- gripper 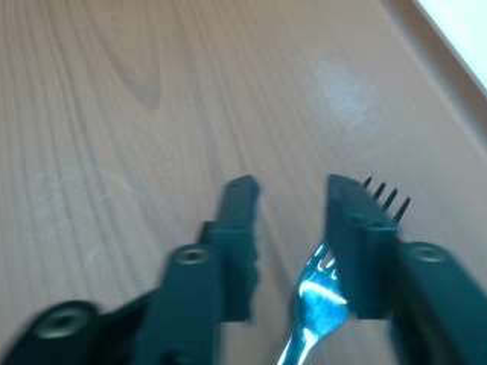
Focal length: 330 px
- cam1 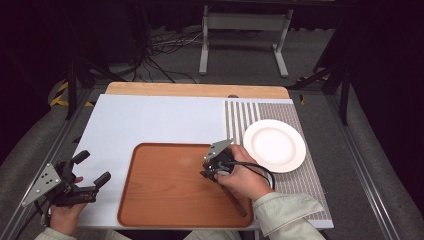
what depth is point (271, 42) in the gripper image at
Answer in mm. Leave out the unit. 181
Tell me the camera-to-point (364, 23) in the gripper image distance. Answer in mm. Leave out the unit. 183
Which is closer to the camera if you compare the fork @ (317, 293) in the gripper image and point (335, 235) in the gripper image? point (335, 235) in the gripper image
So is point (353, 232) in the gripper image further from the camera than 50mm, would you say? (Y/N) Y
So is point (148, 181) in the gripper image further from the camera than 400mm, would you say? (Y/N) N
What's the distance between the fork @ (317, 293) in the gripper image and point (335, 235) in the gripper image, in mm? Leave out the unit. 50
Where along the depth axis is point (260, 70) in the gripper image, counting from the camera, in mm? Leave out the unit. 175
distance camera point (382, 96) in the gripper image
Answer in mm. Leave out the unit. 165
